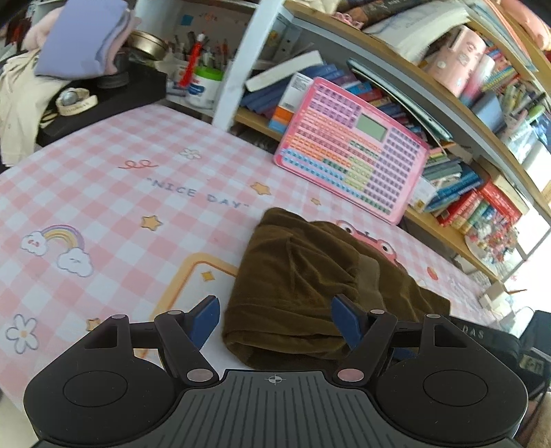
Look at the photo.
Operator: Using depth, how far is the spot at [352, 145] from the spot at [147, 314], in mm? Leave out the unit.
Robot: 480
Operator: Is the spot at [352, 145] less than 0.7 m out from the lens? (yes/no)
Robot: Yes
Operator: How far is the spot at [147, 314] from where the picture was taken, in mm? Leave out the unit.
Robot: 205
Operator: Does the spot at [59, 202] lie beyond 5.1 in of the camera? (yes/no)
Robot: Yes
